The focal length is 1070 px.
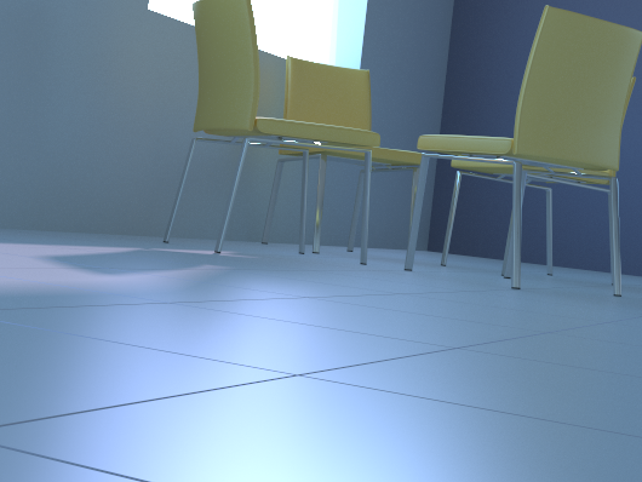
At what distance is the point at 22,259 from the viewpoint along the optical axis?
187 centimetres

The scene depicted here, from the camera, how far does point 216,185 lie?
382 centimetres

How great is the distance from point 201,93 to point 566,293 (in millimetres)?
1194

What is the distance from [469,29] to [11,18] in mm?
3069

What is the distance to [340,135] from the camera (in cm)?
298

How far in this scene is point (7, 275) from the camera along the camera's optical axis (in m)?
1.53

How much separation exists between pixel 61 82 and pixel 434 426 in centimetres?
258

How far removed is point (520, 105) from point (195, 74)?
1386 millimetres

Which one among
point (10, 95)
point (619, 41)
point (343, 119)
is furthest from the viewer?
point (343, 119)

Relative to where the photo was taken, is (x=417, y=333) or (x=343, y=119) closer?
(x=417, y=333)

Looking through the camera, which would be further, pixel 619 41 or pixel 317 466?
pixel 619 41

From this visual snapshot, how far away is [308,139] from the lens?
299 centimetres

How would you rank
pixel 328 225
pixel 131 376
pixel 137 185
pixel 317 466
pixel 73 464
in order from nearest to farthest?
pixel 73 464
pixel 317 466
pixel 131 376
pixel 137 185
pixel 328 225

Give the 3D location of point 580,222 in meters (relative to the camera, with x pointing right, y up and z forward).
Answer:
(1.27, 0.09, 5.17)

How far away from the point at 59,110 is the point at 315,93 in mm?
1128

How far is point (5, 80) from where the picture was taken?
115 inches

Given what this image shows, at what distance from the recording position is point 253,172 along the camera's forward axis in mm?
4023

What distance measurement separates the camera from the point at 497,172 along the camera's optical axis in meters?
3.60

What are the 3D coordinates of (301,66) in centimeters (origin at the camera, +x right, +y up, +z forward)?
(-7, 64, 395)

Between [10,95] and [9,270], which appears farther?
[10,95]

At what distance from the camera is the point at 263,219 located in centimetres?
412

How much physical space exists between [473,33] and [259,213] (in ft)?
6.45

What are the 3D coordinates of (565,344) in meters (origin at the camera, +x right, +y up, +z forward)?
(0.31, -0.13, 1.35)
